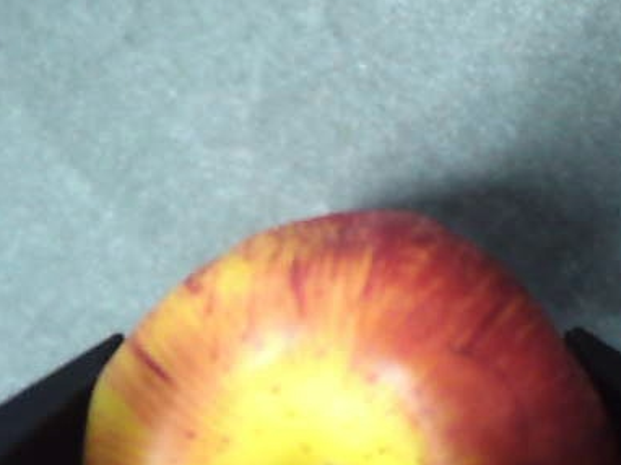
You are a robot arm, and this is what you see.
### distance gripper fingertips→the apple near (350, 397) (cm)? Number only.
4.5

